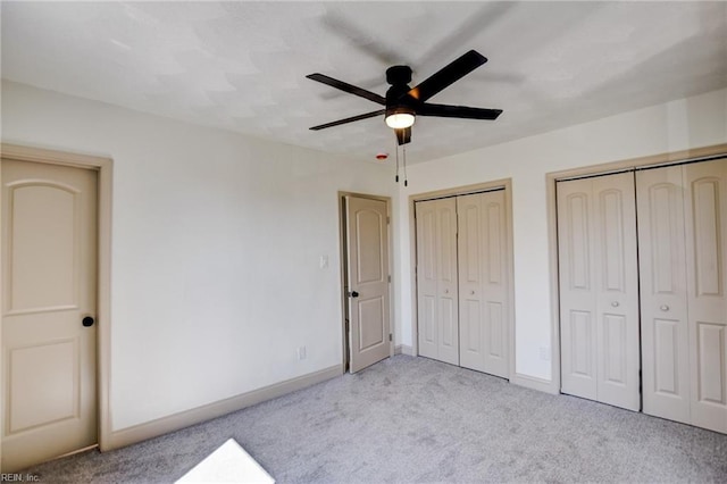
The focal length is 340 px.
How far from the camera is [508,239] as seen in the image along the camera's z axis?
360 cm

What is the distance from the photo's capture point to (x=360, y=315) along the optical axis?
13.2 ft

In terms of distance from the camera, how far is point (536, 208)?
3402 mm

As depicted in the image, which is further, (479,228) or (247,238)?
(479,228)

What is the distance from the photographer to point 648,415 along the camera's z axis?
9.20ft

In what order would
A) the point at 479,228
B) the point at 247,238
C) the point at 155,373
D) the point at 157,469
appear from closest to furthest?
the point at 157,469 → the point at 155,373 → the point at 247,238 → the point at 479,228

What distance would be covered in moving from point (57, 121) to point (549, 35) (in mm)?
3091

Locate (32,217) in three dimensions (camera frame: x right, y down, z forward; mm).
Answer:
(-2219, -164, 2283)

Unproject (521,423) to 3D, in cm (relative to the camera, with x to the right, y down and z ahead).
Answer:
(127, 146, 274)

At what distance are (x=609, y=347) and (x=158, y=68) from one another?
4.04 m

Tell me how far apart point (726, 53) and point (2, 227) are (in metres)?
4.53

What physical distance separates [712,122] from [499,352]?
8.68 feet

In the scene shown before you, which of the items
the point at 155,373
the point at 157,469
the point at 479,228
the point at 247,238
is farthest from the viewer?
the point at 479,228

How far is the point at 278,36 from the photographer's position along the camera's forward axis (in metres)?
1.75

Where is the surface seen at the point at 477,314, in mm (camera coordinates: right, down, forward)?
(1304, 824, 3893)

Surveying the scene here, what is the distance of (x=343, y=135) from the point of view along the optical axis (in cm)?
325

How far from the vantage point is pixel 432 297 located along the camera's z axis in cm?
433

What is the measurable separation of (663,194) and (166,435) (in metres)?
4.37

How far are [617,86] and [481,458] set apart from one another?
273 centimetres

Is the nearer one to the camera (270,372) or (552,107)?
(552,107)

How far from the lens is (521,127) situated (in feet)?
10.4

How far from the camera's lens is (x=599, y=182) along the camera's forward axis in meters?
3.05
